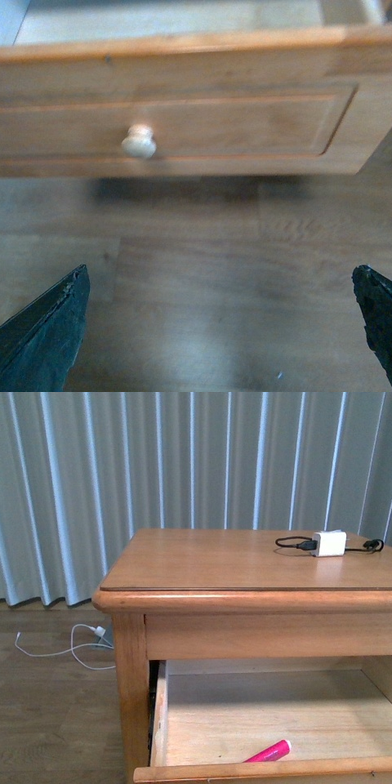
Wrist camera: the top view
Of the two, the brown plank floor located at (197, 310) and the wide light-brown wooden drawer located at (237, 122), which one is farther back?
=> brown plank floor
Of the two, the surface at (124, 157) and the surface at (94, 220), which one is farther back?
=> surface at (94, 220)
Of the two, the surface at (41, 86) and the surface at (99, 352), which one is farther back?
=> surface at (99, 352)
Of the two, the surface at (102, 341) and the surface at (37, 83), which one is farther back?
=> surface at (102, 341)
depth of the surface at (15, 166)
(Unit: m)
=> 0.299
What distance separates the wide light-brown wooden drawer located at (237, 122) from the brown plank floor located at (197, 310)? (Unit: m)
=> 0.355
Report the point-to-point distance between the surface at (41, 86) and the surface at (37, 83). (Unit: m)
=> 0.003
